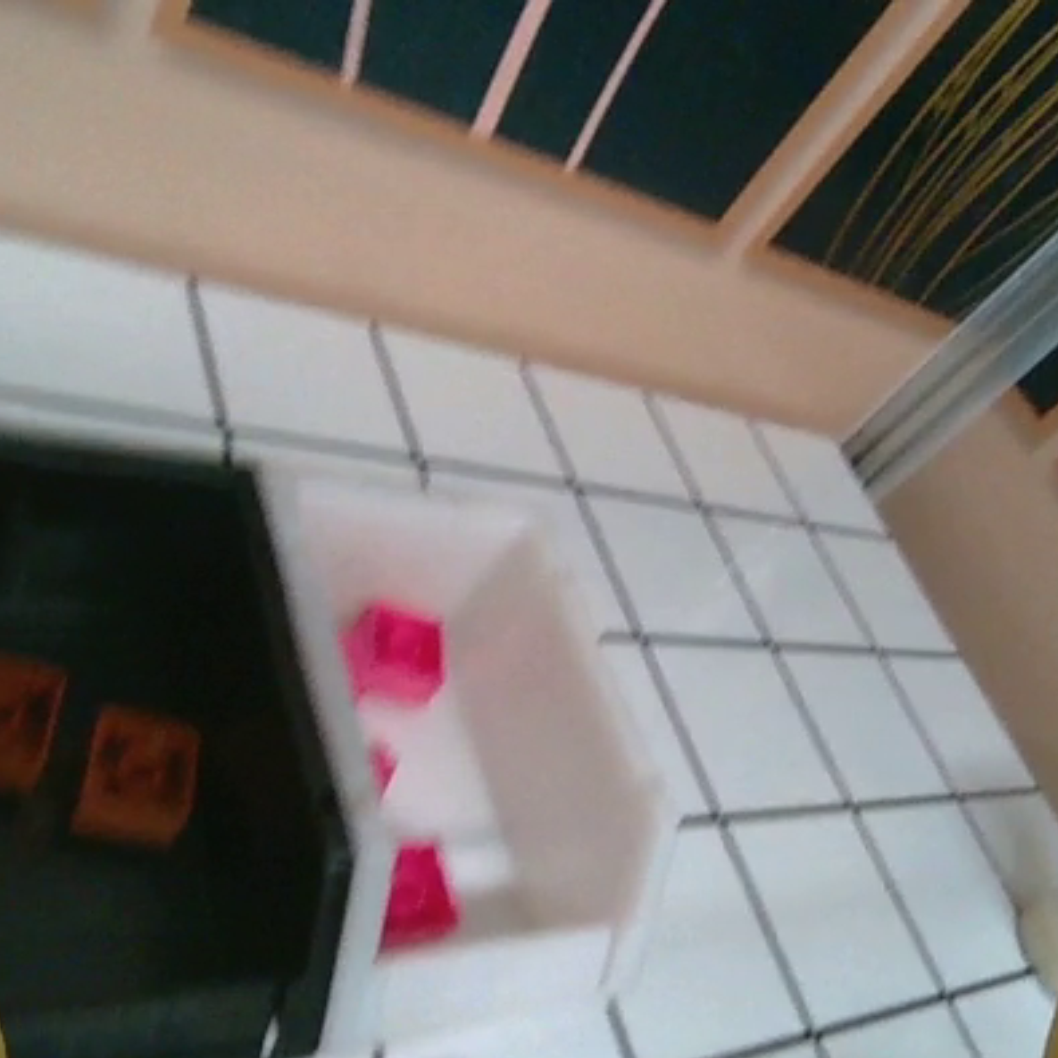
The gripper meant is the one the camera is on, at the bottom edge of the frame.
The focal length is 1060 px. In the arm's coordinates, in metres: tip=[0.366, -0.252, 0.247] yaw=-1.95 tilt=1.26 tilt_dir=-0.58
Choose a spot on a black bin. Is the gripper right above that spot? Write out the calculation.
Black bin: at (229, 882)
Spot straight below the gripper: below the image
Gap right in the image ≈ 0.031 m
Gap up in the image ≈ 0.131 m
Image right, in the arm's axes = (cos(yaw), sin(yaw)) = (cos(-1.95), sin(-1.95)) = (-0.370, -0.929)
Image up, in the arm's axes = (-sin(yaw), cos(yaw)) = (0.929, -0.370)
Move = gap right * image right + gap up * image up = 0.031 * (-0.370, -0.929) + 0.131 * (0.929, -0.370) = (0.110, -0.077) m
New position = tip + move = (0.366, -0.252) + (0.110, -0.077) = (0.476, -0.329) m
Distance to move = sqrt(0.110^2 + (-0.077)^2) = 0.134 m
Lined up (within 0.02 m)? 0.134 >= 0.02, so no
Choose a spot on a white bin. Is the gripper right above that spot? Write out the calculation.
White bin: at (574, 748)
Spot straight below the gripper: below the image
Gap right in the image ≈ 0.135 m
Gap up in the image ≈ 0.195 m
Image right, in the arm's axes = (cos(yaw), sin(yaw)) = (cos(-1.95), sin(-1.95)) = (-0.370, -0.929)
Image up, in the arm's axes = (-sin(yaw), cos(yaw)) = (0.929, -0.370)
Move = gap right * image right + gap up * image up = 0.135 * (-0.370, -0.929) + 0.195 * (0.929, -0.370) = (0.131, -0.198) m
New position = tip + move = (0.366, -0.252) + (0.131, -0.198) = (0.497, -0.450) m
Distance to move = sqrt(0.131^2 + (-0.198)^2) = 0.237 m
Lined up (within 0.02 m)? 0.237 >= 0.02, so no
